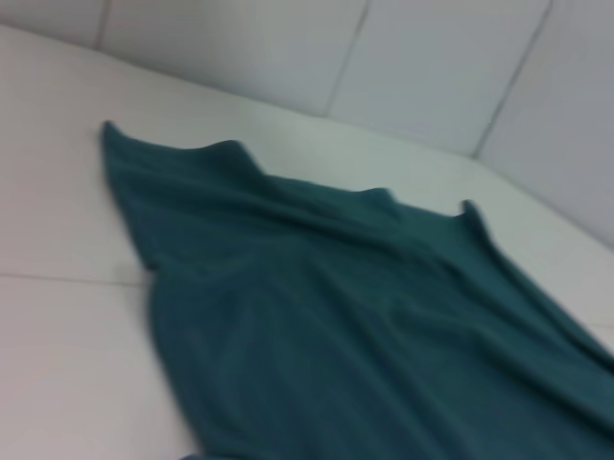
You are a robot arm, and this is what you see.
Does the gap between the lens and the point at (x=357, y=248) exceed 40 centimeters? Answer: yes
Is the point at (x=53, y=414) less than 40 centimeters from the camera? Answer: yes
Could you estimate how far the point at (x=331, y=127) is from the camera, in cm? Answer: 101.8 centimeters
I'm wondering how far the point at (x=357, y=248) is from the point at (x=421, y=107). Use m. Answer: 0.667 meters
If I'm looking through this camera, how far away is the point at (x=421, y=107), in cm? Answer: 114.8 centimeters
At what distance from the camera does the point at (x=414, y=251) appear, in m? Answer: 0.580 meters
